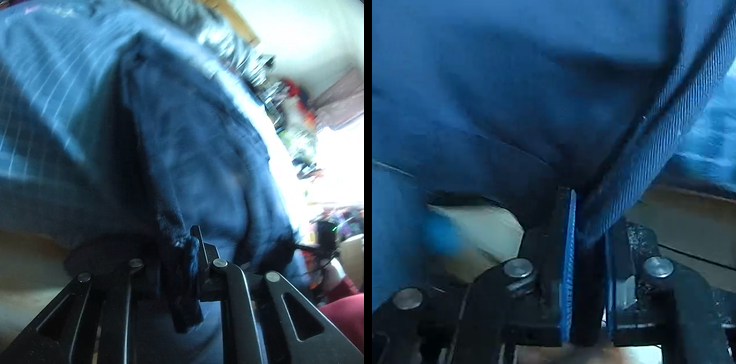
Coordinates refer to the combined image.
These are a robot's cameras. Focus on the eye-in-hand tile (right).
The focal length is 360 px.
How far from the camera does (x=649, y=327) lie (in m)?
0.073

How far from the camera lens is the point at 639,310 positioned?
77 millimetres

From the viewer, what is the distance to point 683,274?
0.079 meters

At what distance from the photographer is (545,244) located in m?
0.095

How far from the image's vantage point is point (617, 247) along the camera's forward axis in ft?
0.317

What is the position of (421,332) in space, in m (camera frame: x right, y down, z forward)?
(-0.030, 0.035, 0.072)

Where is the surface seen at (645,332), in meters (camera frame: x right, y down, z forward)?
(0.019, 0.035, 0.073)

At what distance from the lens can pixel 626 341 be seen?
75 mm

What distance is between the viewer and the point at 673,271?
0.080 metres

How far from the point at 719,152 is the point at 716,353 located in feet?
0.361

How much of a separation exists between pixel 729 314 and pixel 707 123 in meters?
0.095

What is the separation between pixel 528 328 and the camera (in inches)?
2.88

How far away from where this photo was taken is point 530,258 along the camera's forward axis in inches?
3.61

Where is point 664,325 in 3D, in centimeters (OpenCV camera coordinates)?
(2.3, 3.3, 7.2)
